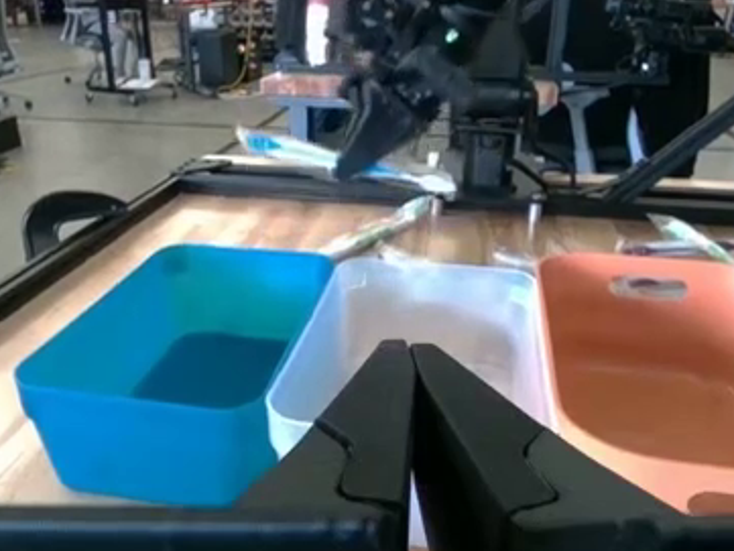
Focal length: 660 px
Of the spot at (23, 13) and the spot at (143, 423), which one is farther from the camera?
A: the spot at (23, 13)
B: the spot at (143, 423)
A
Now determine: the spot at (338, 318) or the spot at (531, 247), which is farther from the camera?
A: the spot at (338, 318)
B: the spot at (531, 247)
B
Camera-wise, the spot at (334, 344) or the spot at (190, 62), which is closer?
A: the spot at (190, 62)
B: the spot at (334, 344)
B
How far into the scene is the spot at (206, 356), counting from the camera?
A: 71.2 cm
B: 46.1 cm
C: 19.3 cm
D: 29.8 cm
B
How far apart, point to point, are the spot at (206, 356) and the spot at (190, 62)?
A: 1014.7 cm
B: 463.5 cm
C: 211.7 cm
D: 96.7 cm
B
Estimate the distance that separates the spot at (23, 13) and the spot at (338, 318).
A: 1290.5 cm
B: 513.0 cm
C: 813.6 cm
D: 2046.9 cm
B
